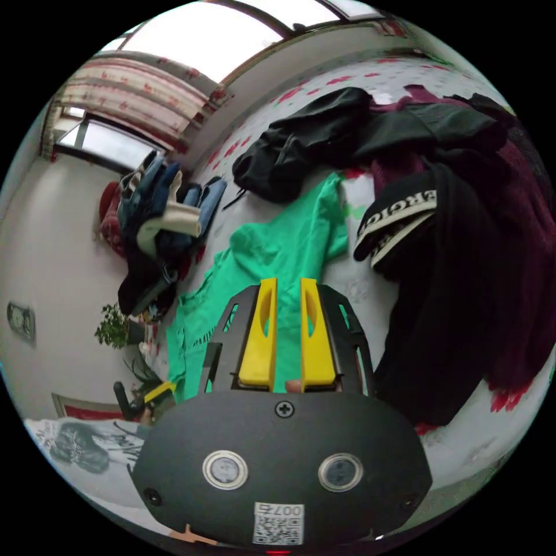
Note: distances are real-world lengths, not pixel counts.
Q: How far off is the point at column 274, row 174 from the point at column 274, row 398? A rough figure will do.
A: 0.45 m
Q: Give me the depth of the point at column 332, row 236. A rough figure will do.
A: 0.31 m
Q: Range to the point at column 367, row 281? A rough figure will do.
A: 0.26 m
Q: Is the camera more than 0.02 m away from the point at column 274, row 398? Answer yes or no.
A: Yes
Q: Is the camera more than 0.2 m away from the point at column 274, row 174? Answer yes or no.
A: Yes
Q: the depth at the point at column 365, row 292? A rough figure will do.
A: 0.26 m
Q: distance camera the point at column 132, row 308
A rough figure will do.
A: 0.77 m
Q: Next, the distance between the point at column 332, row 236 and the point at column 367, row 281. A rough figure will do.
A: 0.12 m
